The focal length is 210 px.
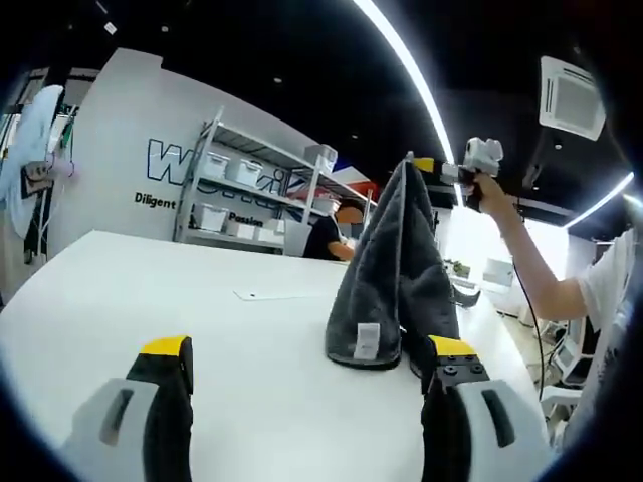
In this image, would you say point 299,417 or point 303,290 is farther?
point 303,290

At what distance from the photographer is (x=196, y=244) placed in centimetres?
231.5

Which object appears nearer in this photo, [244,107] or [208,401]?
[208,401]

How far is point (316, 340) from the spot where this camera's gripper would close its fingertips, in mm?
196

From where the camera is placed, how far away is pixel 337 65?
1838 millimetres

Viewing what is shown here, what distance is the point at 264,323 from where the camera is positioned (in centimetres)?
31.7

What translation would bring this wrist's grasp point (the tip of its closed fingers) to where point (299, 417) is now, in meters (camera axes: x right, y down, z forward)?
(-0.011, 0.099, 0.012)

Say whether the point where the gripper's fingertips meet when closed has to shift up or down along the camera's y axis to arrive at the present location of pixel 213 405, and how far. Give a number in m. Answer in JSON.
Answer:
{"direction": "down", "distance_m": 0.085}

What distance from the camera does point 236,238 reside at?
216.6cm

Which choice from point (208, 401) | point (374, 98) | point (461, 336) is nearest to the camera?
point (208, 401)

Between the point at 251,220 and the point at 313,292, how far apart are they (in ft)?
8.427

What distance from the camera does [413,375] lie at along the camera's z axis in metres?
0.220

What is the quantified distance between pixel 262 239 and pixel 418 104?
9.193 feet

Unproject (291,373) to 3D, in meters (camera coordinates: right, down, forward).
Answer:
(-0.026, 0.144, 0.203)

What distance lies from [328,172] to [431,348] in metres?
3.248

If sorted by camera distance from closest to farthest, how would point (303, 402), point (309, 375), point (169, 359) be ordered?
1. point (169, 359)
2. point (303, 402)
3. point (309, 375)

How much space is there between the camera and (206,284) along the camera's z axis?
422 millimetres

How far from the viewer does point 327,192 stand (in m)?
4.007

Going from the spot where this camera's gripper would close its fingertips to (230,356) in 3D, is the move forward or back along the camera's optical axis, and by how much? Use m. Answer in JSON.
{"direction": "forward", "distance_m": 0.079}

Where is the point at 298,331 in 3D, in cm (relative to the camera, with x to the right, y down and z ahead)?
(-2.6, 14.2, 31.8)

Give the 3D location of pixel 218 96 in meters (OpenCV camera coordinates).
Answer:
(-1.310, -1.980, 2.131)

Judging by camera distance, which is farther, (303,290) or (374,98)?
(374,98)

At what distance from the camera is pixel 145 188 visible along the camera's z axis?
1.750 meters

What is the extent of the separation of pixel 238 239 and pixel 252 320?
2005mm

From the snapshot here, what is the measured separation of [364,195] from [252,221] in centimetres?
321.2

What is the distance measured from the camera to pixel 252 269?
69.0 centimetres

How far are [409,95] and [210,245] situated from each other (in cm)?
329.2
